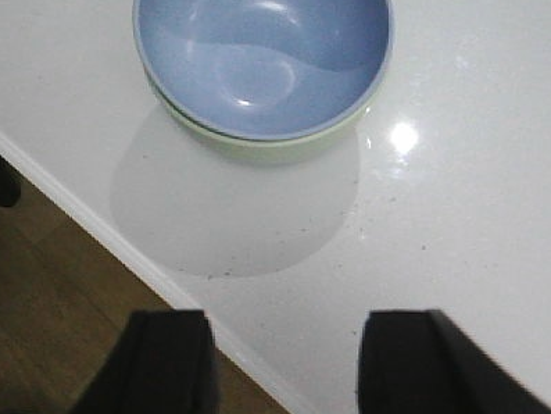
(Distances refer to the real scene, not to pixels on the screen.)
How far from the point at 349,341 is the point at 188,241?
3.99 inches

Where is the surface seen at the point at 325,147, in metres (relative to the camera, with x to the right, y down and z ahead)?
(0.027, -0.032, 0.366)

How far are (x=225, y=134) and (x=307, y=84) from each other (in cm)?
8.7

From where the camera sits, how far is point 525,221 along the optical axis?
37.8 centimetres

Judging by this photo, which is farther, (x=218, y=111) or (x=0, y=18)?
(x=0, y=18)

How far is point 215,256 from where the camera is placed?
0.370 m

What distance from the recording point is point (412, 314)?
110 mm

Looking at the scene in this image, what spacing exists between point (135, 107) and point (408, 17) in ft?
0.611

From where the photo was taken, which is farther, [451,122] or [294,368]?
[451,122]

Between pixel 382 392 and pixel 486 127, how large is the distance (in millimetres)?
337

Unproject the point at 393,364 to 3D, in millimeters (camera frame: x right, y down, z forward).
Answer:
(17, 22, 98)

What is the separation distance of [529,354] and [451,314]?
41mm

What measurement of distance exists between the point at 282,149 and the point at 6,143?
176 millimetres

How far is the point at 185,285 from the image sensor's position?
0.363 metres

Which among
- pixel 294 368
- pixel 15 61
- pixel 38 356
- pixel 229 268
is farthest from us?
pixel 38 356

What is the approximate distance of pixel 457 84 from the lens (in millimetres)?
419

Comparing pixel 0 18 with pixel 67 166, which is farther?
pixel 0 18

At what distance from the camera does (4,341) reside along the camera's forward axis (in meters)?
1.155

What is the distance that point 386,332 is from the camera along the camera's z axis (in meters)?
0.105

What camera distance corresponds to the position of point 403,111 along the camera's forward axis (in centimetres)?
41.0

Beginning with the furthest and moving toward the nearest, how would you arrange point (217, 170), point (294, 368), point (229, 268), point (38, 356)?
point (38, 356) → point (217, 170) → point (229, 268) → point (294, 368)

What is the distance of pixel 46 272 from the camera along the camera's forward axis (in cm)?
120.3

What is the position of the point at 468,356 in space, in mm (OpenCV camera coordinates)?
(27, 21, 96)
